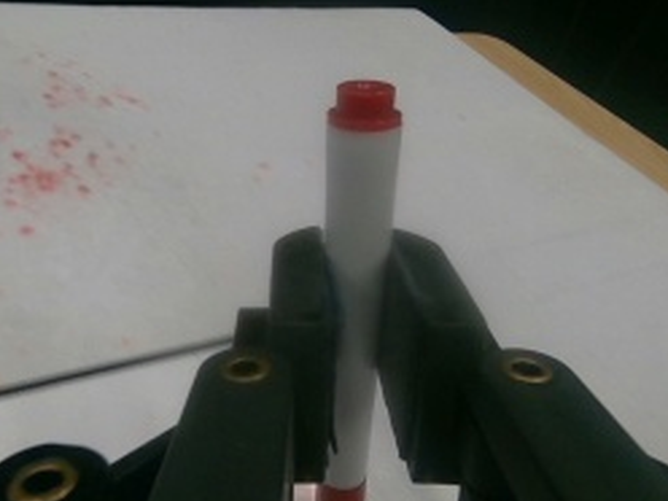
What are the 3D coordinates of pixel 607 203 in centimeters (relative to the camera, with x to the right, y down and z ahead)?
(14.8, -2.5, 32.7)

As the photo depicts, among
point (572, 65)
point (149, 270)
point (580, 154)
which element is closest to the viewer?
point (149, 270)

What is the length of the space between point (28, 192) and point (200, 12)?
0.750 ft

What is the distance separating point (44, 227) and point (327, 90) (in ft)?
0.64

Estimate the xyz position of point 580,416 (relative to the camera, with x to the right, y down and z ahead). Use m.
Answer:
(0.026, 0.018, 0.063)

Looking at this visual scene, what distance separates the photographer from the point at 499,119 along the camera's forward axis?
0.38 meters

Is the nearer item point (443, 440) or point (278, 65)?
point (443, 440)

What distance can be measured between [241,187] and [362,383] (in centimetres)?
17.9

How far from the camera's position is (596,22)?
1.28m

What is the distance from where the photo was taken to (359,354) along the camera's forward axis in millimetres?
97

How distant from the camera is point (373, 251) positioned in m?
0.09

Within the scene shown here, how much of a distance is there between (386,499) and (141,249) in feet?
0.41

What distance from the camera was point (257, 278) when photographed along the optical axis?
0.22 meters

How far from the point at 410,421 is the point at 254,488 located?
0.03 m

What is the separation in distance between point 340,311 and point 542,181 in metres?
0.26

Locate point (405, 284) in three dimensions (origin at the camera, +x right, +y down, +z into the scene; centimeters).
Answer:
(1.0, 0.5, 8.5)

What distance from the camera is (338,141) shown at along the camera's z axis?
0.281ft

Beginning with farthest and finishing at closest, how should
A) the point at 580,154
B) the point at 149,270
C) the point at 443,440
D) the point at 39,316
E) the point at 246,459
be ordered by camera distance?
1. the point at 580,154
2. the point at 149,270
3. the point at 39,316
4. the point at 443,440
5. the point at 246,459

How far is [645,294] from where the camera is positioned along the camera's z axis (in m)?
0.27

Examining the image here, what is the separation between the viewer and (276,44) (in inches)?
15.38

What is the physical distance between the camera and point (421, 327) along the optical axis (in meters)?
0.08

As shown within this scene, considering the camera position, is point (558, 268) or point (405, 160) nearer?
point (558, 268)

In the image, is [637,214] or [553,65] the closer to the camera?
[637,214]
